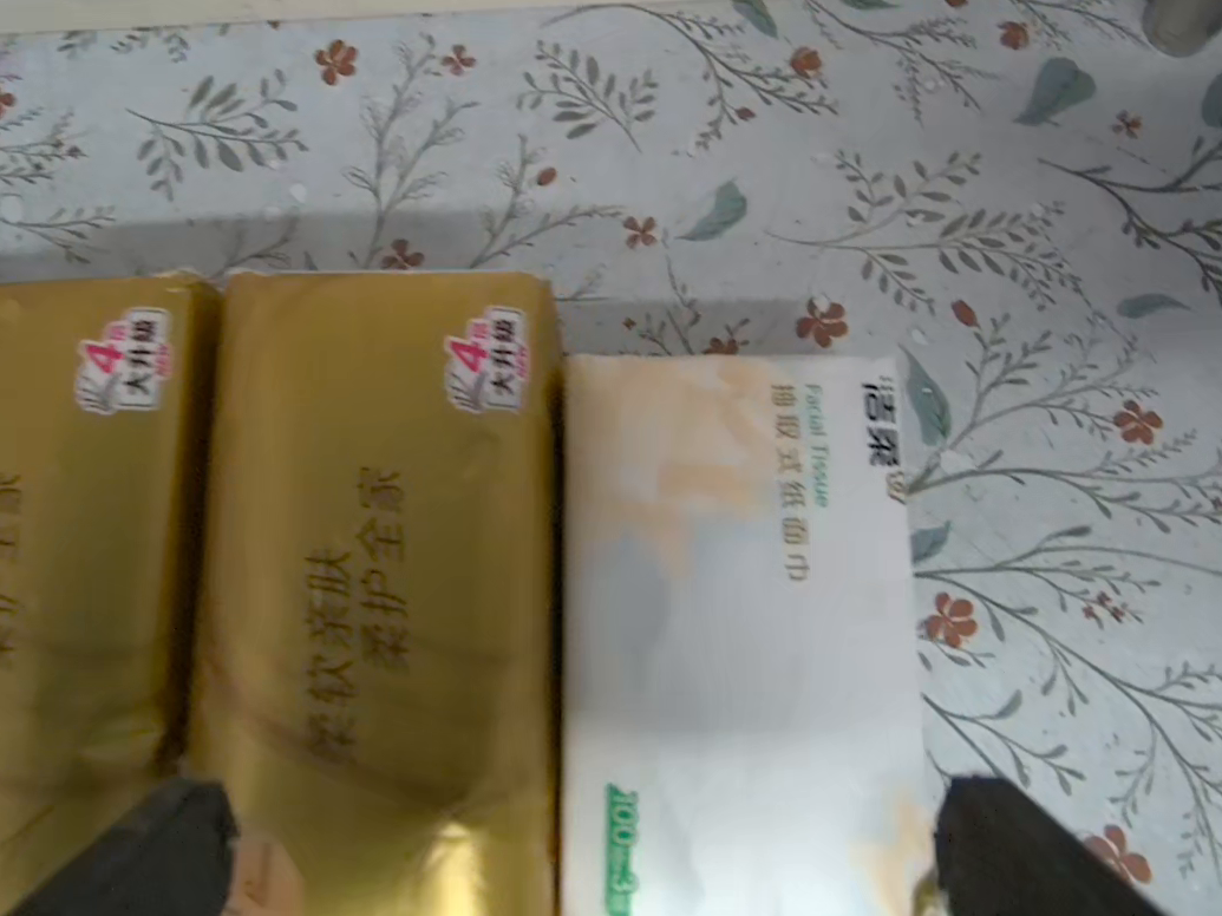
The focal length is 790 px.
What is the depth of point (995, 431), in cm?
25.3
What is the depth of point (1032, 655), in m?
0.237
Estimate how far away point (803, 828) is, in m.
0.175
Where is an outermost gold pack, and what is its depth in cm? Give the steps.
Location: (371, 712)
Edges: (196, 644), (553, 647)
Apparent size = sqrt((553 - 196)**2 + (647 - 644)**2) = 357 px
Physical size ~ 7.7 cm
Distance = focal length * physical size / apparent size = 790 * 7.7 / 357 = 17.0 cm
